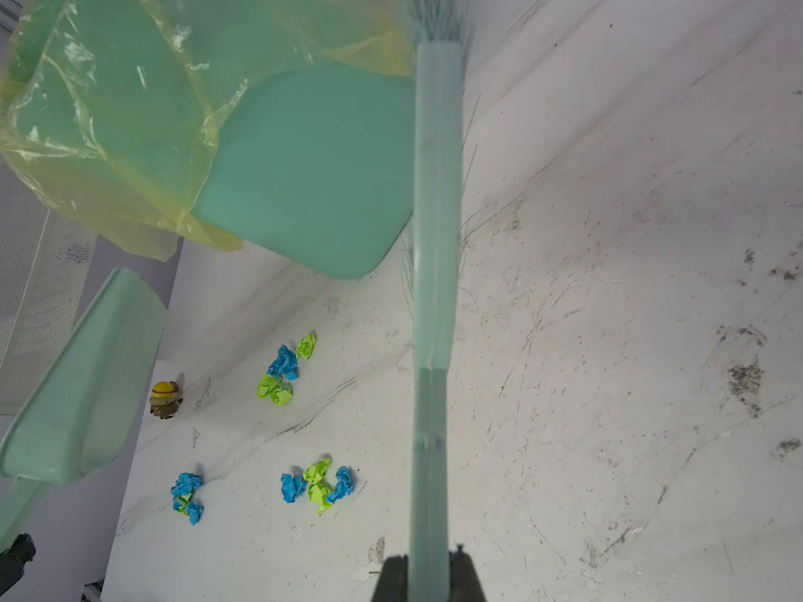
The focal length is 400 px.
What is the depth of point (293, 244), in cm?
33.7
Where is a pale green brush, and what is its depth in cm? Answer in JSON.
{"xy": [437, 217], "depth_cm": 8.2}
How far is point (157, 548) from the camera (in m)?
0.531
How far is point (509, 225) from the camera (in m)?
0.332
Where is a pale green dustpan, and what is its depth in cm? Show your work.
Location: (67, 436)
Edges: (27, 400), (114, 458)
Size in pixels = √((114 - 27)² + (458 - 400)²) = 105 px
Physical size ≈ 6.3 cm
Distance = focal length · physical size / size in pixels = 400 · 6.3 / 105 = 24.0 cm
